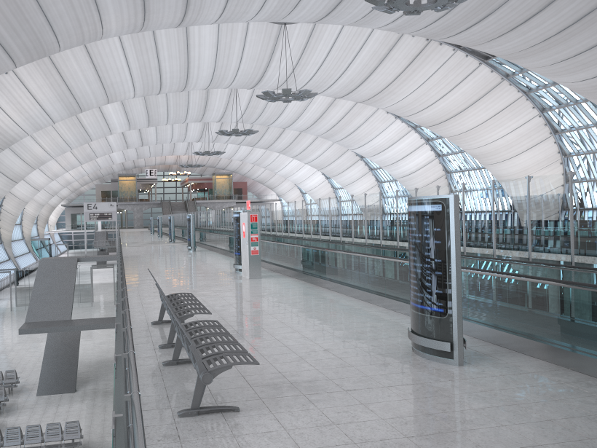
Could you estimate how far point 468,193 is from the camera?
11850mm

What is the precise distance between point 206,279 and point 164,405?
11.9 metres

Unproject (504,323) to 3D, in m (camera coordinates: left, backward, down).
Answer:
(-2.59, -8.22, 1.24)

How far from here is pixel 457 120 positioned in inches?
2060

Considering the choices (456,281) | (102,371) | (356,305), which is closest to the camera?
(456,281)

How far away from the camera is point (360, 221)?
17111mm

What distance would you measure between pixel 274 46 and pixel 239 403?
4083cm

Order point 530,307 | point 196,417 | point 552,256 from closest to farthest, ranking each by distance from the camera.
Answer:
1. point 196,417
2. point 530,307
3. point 552,256

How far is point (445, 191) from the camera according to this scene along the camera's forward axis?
12.6 m

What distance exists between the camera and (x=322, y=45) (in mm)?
44885

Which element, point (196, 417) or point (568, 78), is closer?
point (196, 417)

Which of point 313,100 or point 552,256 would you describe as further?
point 313,100

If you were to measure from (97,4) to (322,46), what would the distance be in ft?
69.1

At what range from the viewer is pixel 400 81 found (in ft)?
161

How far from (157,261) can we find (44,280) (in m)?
5.58

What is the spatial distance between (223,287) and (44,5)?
16465 millimetres

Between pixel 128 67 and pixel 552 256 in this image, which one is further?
pixel 128 67

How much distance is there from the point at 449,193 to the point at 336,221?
666 centimetres

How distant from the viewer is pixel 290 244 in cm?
1807

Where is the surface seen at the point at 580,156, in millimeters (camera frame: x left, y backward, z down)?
(-21766, -50654, -5176)

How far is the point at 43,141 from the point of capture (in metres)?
59.3

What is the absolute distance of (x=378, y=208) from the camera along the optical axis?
15.9 metres

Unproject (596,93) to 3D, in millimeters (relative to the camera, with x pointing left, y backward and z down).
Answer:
(-17428, -38389, -7628)
